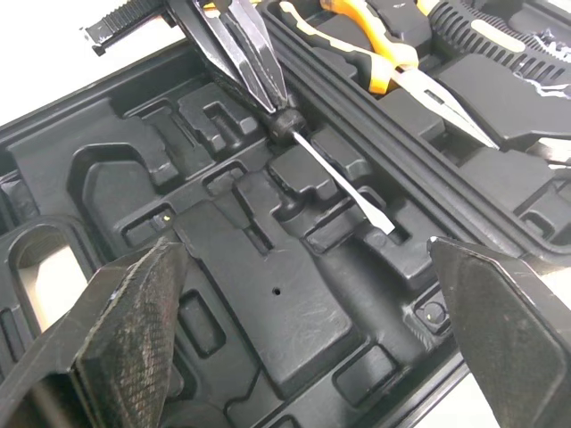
1. Is the camera closer to the point at x=401, y=30 than to the point at x=525, y=118?
no
2. Q: distance between the point at x=400, y=135 and the point at x=525, y=118? Use mm.
Approximately 67 millimetres.
3. How much greater is the camera distance to the point at x=426, y=111 than to the point at x=381, y=234? Use mm.
27 millimetres behind.
4. distance from camera to the point at x=17, y=130? Use mm.
It's roughly 190 millimetres from the lens.
5. Is the point at x=400, y=135 less than 400 millimetres away from where the picture was taken?
yes
6. How much is the distance from the point at x=17, y=130 to the point at x=401, y=30? Use mm.
approx 232 millimetres
